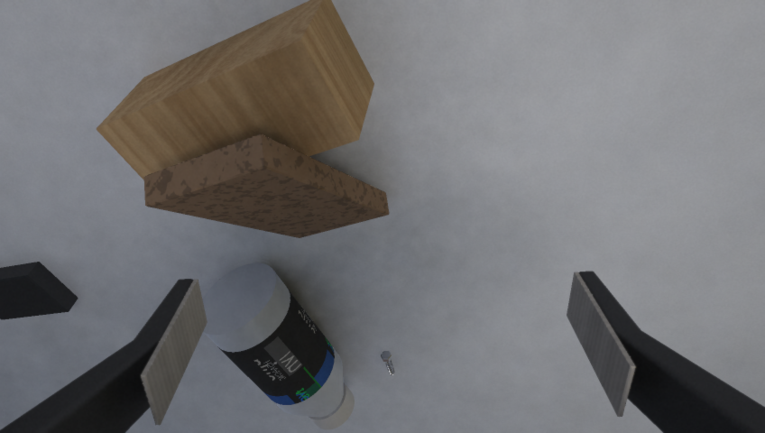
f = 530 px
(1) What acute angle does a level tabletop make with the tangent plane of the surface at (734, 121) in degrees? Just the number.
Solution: 0
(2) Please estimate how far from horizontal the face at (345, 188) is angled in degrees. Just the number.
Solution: 90
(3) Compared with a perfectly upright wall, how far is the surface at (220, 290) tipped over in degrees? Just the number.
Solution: 0
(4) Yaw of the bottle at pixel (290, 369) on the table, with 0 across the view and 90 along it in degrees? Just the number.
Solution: 68
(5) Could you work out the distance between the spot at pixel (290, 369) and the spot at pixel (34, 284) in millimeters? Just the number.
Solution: 162
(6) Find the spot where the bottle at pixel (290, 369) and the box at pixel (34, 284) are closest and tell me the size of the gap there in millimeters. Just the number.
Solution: 107
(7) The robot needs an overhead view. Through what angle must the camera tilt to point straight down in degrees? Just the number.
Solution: 44
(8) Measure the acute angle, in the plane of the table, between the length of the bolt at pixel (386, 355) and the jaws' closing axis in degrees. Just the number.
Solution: 80
